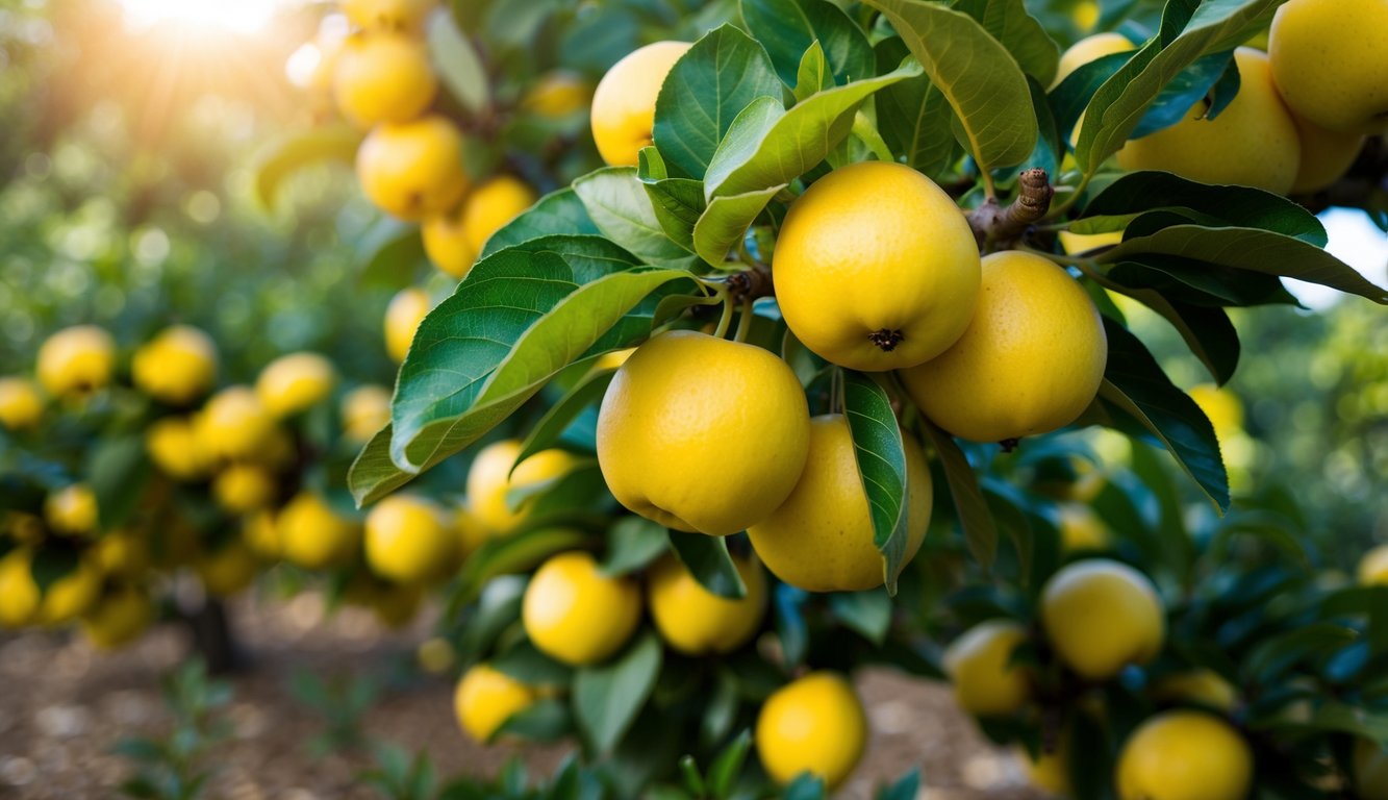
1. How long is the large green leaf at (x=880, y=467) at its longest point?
7.7cm.
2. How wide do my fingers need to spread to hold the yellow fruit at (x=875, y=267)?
6.9cm.
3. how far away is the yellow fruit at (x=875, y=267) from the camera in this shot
34.0cm.
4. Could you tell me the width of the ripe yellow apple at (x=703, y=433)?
7.2cm.
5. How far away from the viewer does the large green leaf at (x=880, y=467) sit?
36.9cm.
